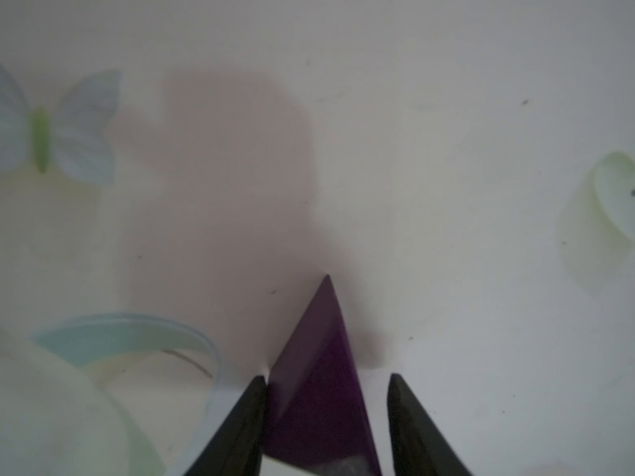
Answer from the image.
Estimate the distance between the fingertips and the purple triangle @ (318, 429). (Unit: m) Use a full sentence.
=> Distance from the claw tips to the purple triangle @ (318, 429) is estimated at 0.015 m.
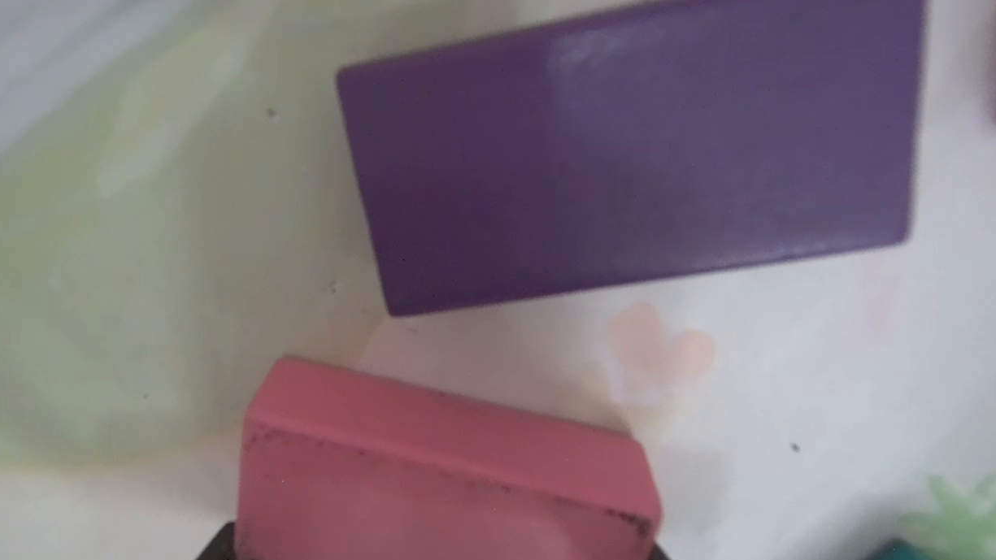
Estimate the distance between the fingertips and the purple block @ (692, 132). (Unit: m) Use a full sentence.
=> Distance from the claw tips to the purple block @ (692, 132) is estimated at 0.077 m.
